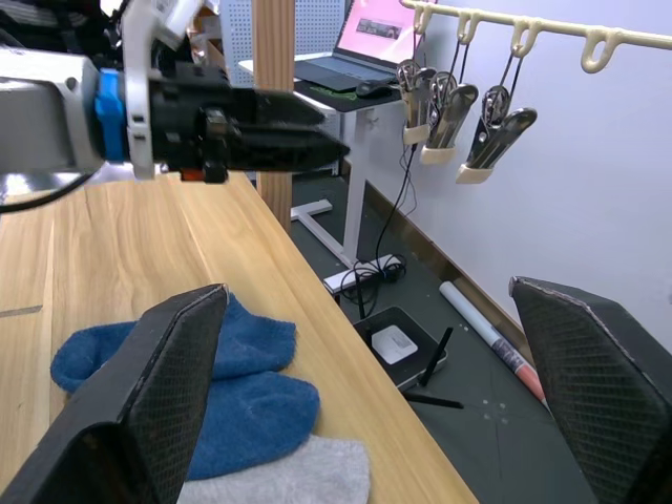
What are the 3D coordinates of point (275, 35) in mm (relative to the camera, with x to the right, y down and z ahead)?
(-75, -266, 507)

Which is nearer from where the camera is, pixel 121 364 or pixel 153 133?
pixel 121 364

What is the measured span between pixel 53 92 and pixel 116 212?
0.365 meters

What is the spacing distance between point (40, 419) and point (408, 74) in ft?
1.189

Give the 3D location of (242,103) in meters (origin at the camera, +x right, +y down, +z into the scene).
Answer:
(-0.057, -0.088, 0.248)

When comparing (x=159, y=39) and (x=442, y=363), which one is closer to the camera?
(x=159, y=39)

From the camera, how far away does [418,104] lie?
28.2cm

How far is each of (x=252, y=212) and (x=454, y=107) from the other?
0.341 metres

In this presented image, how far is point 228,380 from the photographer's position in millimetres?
317

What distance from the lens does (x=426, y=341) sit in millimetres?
1143

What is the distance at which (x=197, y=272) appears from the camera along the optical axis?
0.442 meters

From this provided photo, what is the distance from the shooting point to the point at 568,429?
8.0cm

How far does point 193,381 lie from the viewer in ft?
0.261

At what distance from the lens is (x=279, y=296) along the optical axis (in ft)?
1.366

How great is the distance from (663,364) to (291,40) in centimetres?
54.1

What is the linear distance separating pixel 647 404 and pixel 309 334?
33.1 cm

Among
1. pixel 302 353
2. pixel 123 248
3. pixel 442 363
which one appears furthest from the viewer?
pixel 442 363

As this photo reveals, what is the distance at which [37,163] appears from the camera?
212 mm

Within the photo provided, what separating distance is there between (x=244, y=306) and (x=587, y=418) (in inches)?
14.06

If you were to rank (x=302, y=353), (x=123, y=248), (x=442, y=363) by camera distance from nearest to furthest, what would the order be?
(x=302, y=353)
(x=123, y=248)
(x=442, y=363)

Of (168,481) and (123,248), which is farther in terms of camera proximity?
(123,248)

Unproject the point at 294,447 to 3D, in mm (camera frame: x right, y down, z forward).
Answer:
(-29, 138, 282)

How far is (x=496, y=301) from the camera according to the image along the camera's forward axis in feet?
4.084
